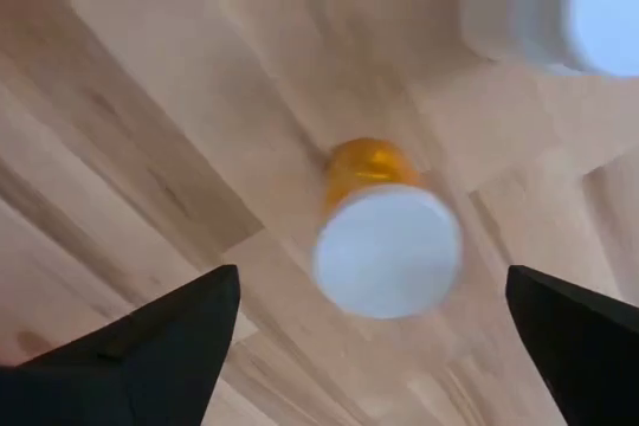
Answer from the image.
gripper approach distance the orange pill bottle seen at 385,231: 0.009 m
